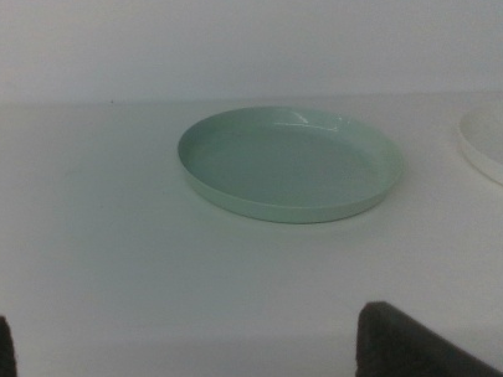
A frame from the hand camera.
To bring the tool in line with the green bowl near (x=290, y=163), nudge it right.
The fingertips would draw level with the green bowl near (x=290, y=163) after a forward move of 0.38 m.
